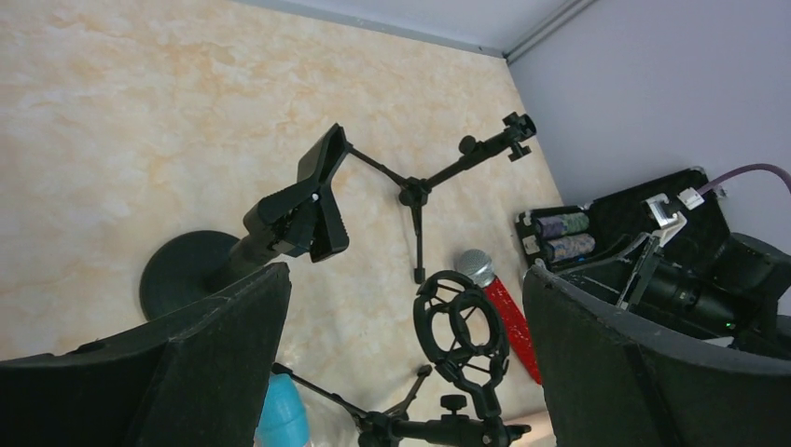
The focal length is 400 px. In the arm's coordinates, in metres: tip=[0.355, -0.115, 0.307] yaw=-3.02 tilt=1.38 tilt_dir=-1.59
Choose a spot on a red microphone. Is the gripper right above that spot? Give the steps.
Red microphone: at (473, 263)
Where the gripper would land: (215, 362)
Offset right in the picture ≈ 0.306 m
Offset up in the picture ≈ 0.154 m
Picture right, in the arm's axes = (cos(yaw), sin(yaw)) = (cos(-3.02), sin(-3.02)) = (-0.993, -0.121)
Picture up, in the arm's axes = (-sin(yaw), cos(yaw)) = (0.121, -0.993)
Move = offset right * picture right + offset up * picture up = 0.306 * (-0.993, -0.121) + 0.154 * (0.121, -0.993) = (-0.285, -0.190) m
New position = tip + move = (0.355, -0.115) + (-0.285, -0.190) = (0.070, -0.305) m
Distance to move = sqrt((-0.285)^2 + (-0.190)^2) = 0.343 m
Lined up (within 0.02 m)? 0.343 >= 0.02, so no
